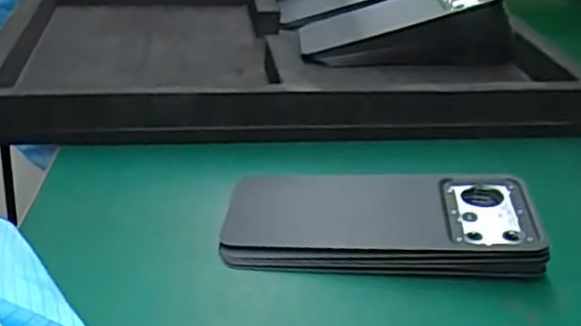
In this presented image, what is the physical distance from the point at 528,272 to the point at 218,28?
0.411 m

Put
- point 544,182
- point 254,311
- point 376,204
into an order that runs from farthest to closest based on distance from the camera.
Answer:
point 544,182 → point 376,204 → point 254,311

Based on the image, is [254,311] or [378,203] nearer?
[254,311]

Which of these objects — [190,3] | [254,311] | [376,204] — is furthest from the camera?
[190,3]

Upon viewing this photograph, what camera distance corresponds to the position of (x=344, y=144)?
18.01 inches

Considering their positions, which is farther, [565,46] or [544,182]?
[565,46]

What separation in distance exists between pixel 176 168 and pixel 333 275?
0.440ft

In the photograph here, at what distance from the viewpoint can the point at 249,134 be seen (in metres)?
0.454

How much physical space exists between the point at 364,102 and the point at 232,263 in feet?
0.532

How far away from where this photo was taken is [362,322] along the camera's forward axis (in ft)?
1.011

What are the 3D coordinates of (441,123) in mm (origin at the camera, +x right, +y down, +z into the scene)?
(100, -26, 459)

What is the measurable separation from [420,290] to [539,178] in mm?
141

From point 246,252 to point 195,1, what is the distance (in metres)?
0.400

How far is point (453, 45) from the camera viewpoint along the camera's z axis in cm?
53.2

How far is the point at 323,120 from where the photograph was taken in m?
0.453

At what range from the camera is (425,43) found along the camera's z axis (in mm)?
534

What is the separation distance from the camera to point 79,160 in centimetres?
42.4

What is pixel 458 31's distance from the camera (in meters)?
0.528

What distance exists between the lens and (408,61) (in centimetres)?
54.2

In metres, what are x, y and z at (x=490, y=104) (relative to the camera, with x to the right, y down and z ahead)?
(0.130, -0.038, 0.451)

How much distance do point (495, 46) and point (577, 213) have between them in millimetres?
181

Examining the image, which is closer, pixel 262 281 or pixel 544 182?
pixel 262 281

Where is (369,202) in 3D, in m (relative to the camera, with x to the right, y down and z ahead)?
(0.044, 0.022, 0.385)
